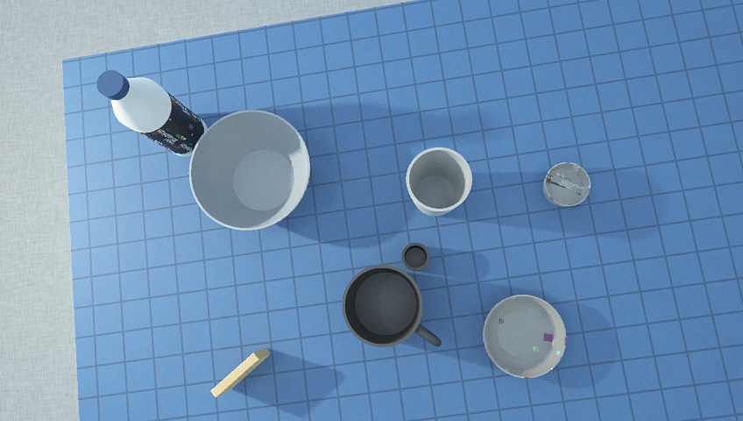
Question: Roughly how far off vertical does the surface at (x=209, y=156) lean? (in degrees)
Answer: 24°.

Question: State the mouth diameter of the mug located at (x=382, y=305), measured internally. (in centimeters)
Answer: 9.0 cm.

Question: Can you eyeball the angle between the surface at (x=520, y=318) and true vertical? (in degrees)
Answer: 90°.

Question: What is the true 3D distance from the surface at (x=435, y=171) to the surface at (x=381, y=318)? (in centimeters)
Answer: 21.1 cm.

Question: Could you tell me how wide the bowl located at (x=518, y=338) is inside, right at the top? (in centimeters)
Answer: 9.9 cm.

